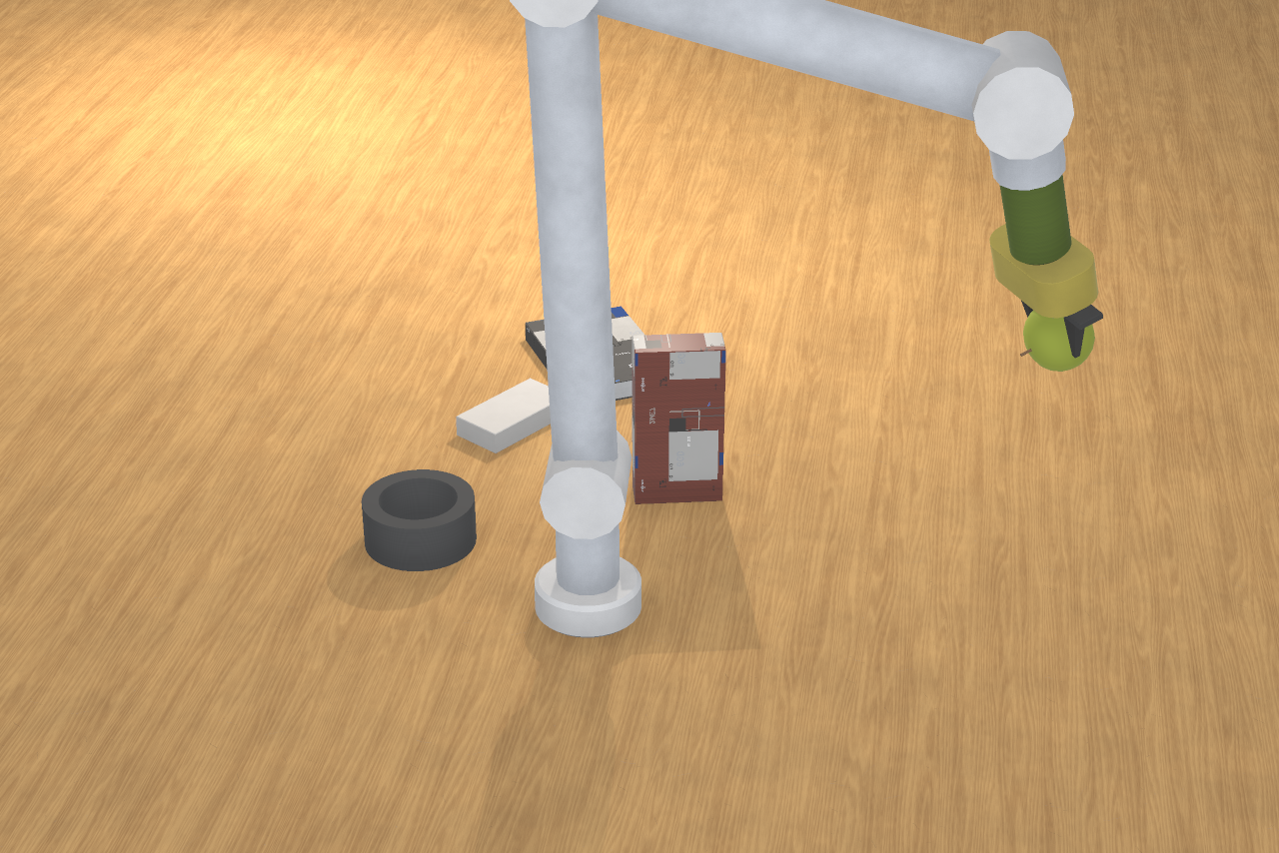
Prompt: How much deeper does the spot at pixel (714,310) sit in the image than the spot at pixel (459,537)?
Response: The spot at pixel (714,310) is farther by 0.48 m.

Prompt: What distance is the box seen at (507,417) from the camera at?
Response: Depth: 2.20 m.

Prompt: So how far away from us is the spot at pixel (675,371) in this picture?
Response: 2.02 m.

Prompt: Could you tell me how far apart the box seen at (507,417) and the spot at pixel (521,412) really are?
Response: Straight line: 0.02 m.

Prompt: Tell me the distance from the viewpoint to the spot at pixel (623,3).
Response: 1.61 m.

